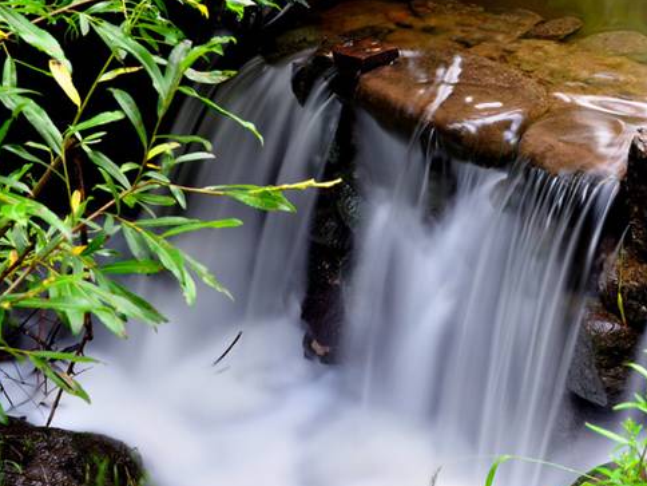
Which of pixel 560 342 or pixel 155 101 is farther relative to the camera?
pixel 155 101

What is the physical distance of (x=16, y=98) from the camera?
169cm

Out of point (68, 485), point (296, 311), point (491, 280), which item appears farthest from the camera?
point (296, 311)

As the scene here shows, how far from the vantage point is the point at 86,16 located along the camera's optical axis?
1.72 metres

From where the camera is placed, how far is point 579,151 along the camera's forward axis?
14.3 feet

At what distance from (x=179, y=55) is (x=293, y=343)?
369 centimetres

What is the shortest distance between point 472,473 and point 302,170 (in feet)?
6.88

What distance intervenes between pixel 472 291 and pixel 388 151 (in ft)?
3.13

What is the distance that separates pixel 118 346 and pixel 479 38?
308cm

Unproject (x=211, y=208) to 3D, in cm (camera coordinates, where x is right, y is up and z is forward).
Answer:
(-73, 23, 578)

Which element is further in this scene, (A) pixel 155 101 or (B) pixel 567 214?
(A) pixel 155 101

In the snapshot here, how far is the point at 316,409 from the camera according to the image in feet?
16.2

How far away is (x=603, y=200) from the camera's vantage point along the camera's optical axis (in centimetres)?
412

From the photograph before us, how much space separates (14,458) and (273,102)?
2.74m

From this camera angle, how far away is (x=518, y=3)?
6678mm

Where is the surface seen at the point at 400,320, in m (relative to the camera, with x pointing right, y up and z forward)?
(0.44, -0.44, 4.96)

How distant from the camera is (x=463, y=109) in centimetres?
475

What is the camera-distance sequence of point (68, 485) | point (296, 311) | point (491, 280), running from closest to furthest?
point (68, 485) → point (491, 280) → point (296, 311)

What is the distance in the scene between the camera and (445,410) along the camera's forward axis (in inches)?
186

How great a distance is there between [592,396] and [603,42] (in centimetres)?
291

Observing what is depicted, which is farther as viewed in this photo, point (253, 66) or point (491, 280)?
point (253, 66)

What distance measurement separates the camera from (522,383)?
4.41 metres

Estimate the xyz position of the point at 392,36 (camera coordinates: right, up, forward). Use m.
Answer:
(0.46, 1.37, 5.74)
